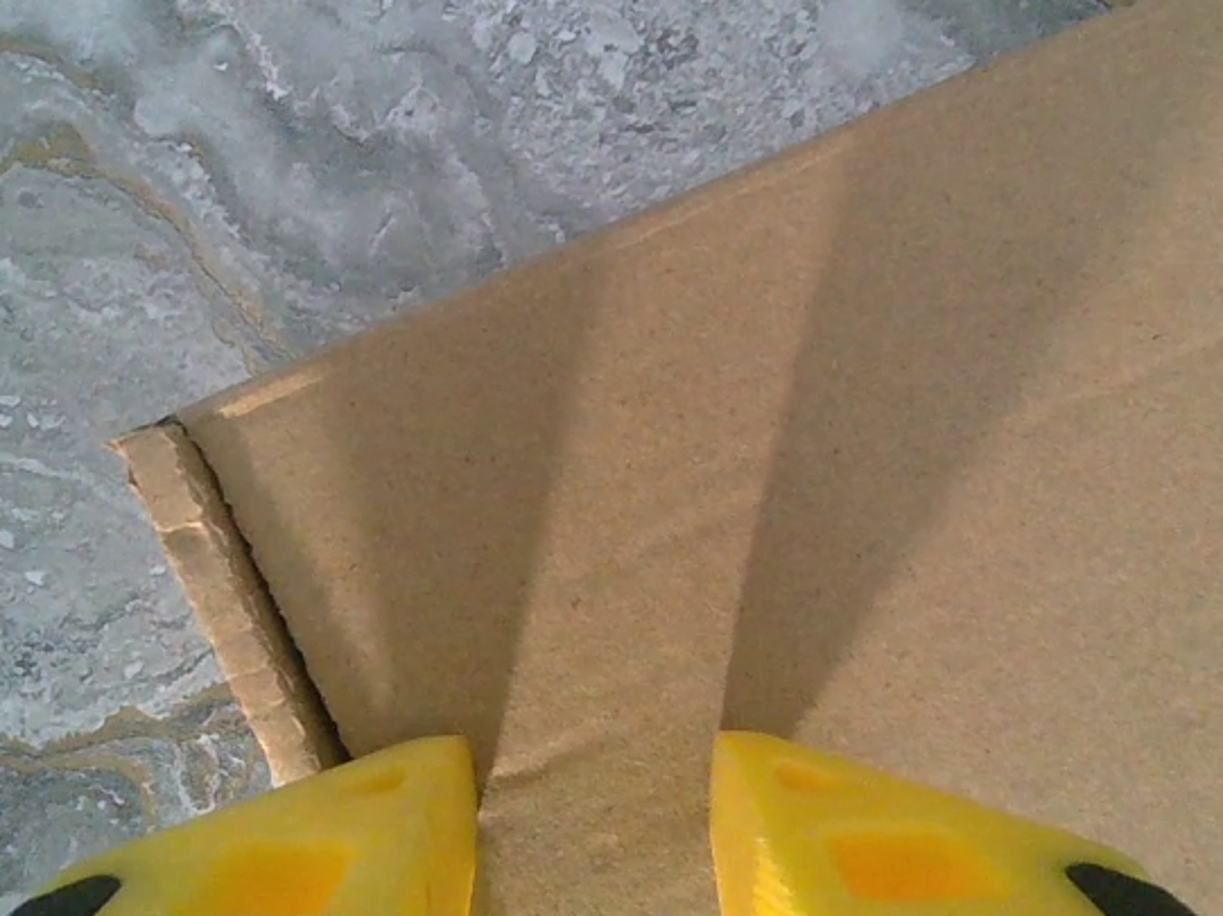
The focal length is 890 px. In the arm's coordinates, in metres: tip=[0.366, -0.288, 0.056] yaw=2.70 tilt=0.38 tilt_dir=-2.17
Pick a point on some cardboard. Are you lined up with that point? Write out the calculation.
Cardboard: pixel (875, 455)
Going straight down, the gripper lands at: (586, 785)
Gap right in the picture ≈ 0.030 m
Gap up in the picture ≈ 0.034 m
Picture right, in the arm's axes = (cos(yaw), sin(yaw)) = (cos(2.70), sin(2.70)) = (-0.904, 0.427)
Picture up, in the arm's axes = (-sin(yaw), cos(yaw)) = (-0.427, -0.904)
Move = gap right · picture right + gap up · picture up = 0.030 · (-0.904, 0.427) + 0.034 · (-0.427, -0.904) = (-0.042, -0.018) m
Goal = tip + move = (0.366, -0.288) + (-0.042, -0.018) = (0.324, -0.306) m
Distance to move = √((-0.042)² + (-0.018)²) = 0.046 m
Lined up (within 0.02 m)? 0.046 ≥ 0.02, so no
